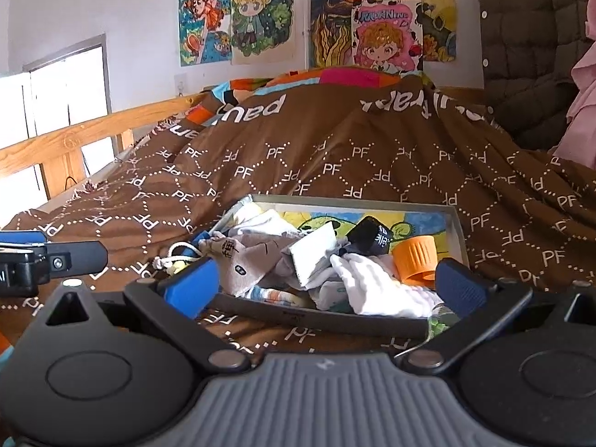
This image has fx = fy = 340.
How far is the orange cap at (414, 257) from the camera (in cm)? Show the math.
True span ~ 5.2 cm
Edge pixels: (409, 285), (419, 235)
Apparent span = sqrt((419 - 409)**2 + (285 - 235)**2) = 51 px
Distance from the camera = focal length * true span / apparent span = 340 * 5.2 / 51 = 34.7 cm
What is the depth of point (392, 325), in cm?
30.3
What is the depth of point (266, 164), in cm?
66.3
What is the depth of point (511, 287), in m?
0.080
